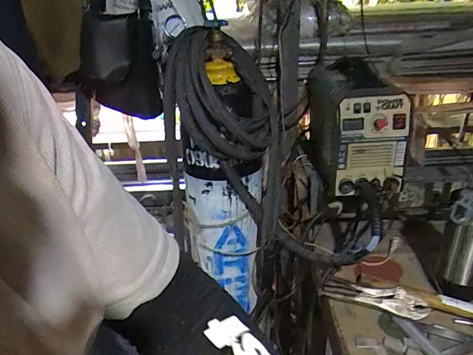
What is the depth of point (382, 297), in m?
0.77
